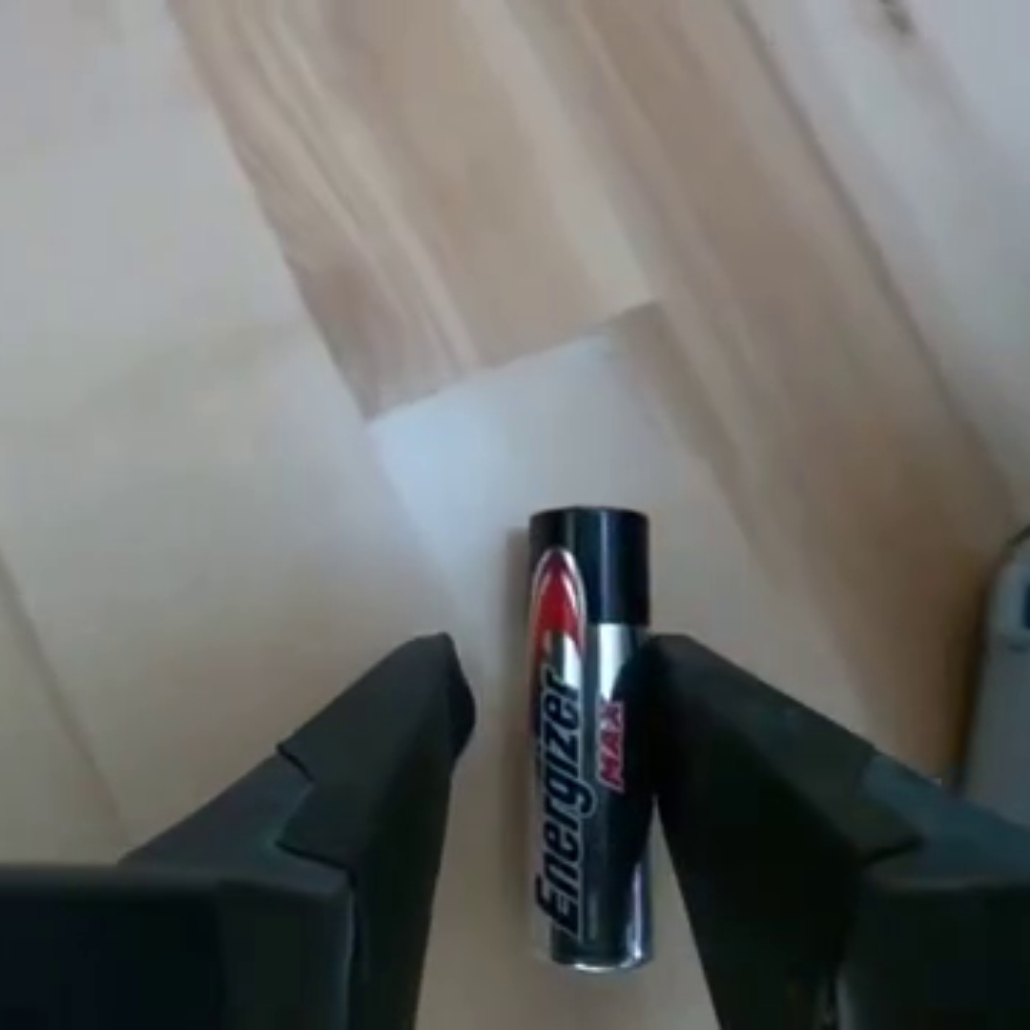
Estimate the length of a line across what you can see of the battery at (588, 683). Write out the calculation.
Real span: about 4.5 cm
Edge pixels: (587, 507), (592, 971)
Span in pixels = sqrt((592 - 587)^2 + (971 - 507)^2) = 464 px
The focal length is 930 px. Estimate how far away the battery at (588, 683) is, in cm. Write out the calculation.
Distance = focal length * real span / span in pixels = 930 * 4.5 / 464 = 9.0 cm
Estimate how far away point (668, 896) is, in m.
0.061
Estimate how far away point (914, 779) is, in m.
0.066
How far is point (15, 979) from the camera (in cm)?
3.5
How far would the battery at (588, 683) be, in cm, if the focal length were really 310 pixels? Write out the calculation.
Distance = focal length * real span / span in pixels = 310 * 4.5 / 464 = 3.0 cm
